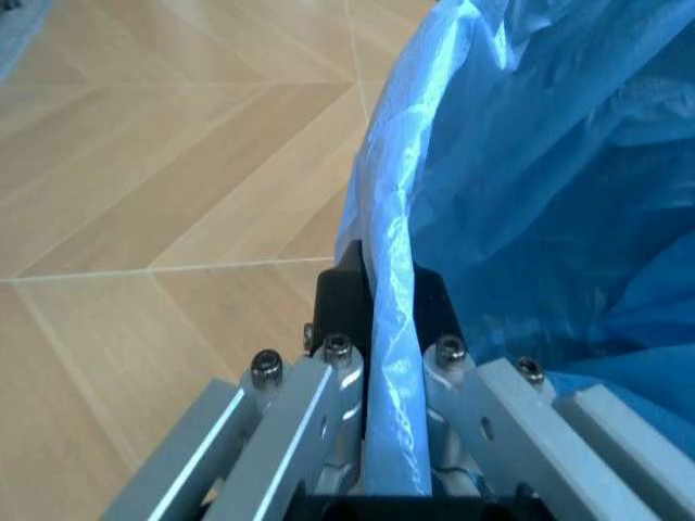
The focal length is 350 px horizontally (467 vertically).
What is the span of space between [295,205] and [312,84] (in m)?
0.30

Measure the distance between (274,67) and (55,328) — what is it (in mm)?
599

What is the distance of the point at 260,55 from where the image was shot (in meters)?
0.87

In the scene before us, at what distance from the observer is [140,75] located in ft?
2.63

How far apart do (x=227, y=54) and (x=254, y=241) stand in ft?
1.53

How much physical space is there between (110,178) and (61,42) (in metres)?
0.43

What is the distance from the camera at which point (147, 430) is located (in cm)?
44.4

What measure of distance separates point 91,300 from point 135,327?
0.269 feet

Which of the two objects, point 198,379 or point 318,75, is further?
point 318,75

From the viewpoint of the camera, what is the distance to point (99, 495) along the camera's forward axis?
1.334 ft

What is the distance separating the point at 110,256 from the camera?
1.850 feet

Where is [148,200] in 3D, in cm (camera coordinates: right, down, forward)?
(-35.0, -8.4, 62.6)

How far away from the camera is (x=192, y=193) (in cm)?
64.0

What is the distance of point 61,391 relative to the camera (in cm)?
46.0

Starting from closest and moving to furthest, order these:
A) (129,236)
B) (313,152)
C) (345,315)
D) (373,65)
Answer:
1. (345,315)
2. (129,236)
3. (313,152)
4. (373,65)

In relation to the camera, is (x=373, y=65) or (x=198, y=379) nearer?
(x=198, y=379)

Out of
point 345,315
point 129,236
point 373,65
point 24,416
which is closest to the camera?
point 345,315

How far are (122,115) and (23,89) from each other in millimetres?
232

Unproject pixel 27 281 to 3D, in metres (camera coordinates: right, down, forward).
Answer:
(-0.484, 0.021, 0.534)

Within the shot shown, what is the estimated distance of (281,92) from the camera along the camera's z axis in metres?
0.80

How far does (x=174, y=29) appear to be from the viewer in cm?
90.5

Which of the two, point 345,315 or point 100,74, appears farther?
point 100,74

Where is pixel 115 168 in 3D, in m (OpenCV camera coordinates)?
(-0.431, -0.133, 0.658)
